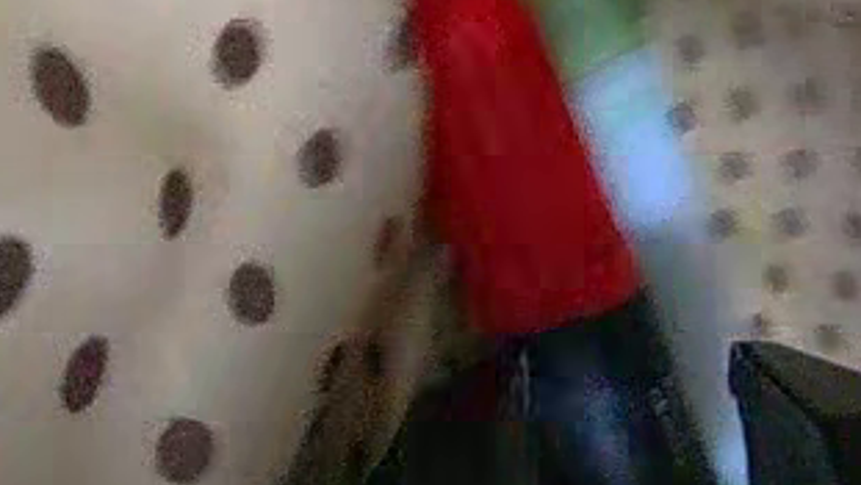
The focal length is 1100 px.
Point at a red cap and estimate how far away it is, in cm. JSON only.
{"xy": [519, 206], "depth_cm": 9.5}
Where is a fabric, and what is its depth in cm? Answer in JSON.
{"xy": [120, 40], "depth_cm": 6.1}
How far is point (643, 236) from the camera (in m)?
0.119
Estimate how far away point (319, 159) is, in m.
0.077
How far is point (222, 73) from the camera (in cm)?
6.7
